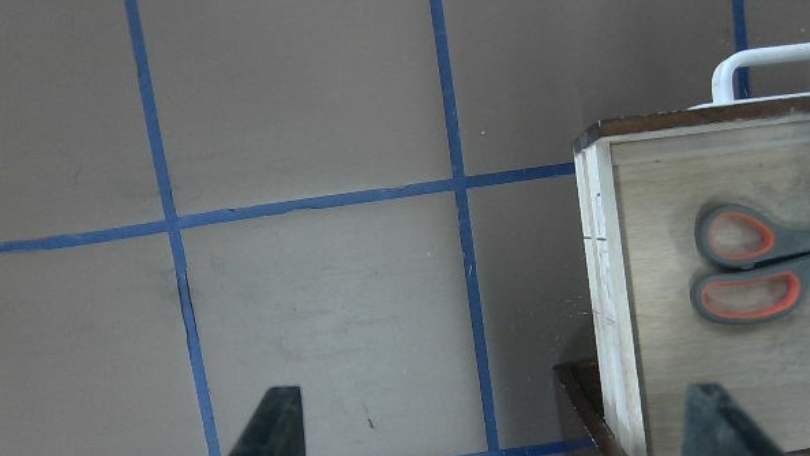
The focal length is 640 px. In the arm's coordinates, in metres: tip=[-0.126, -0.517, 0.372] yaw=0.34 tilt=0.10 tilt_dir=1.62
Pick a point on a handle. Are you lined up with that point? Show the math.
Handle: at (792, 53)
Spot straight below the gripper: (458, 235)
Offset right in the image ~ 0.196 m
Offset up in the image ~ 0.120 m
Image right, in the arm's axes = (cos(yaw), sin(yaw)) = (cos(0.34), sin(0.34)) = (0.943, 0.333)
Image up, in the arm's axes = (-sin(yaw), cos(yaw)) = (-0.333, 0.943)
Move = offset right * image right + offset up * image up = 0.196 * (0.943, 0.333) + 0.120 * (-0.333, 0.943) = (0.145, 0.178) m
Goal = tip + move = (-0.126, -0.517) + (0.145, 0.178) = (0.019, -0.339) m
Length of the move = sqrt(0.145**2 + 0.178**2) = 0.230 m
Lined up (within 0.02 m)? 0.230 >= 0.02, so no
